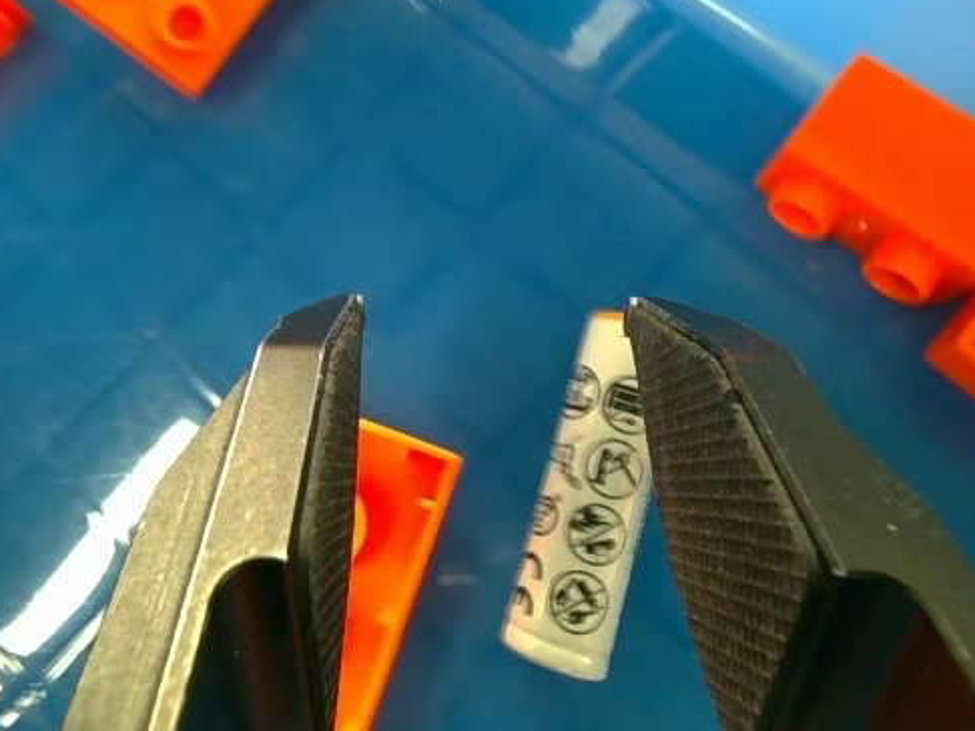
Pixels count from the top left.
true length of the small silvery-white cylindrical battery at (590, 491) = 4.6 cm
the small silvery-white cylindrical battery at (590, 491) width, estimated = 1.4 cm
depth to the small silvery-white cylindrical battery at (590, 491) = 11.1 cm
